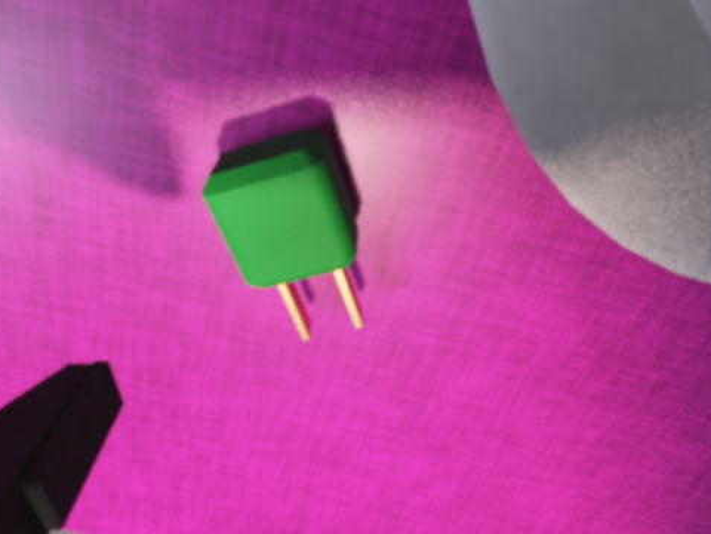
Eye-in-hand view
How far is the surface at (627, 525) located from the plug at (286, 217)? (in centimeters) 16.8
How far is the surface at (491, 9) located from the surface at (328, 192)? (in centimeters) 4.1
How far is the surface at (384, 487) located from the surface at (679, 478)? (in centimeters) 9.4
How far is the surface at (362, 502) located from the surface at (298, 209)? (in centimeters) 11.8
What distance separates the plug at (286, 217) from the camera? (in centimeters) 10.3
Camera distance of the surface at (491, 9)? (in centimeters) 8.1
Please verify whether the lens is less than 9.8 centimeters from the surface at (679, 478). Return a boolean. false
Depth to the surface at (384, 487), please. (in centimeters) 17.6
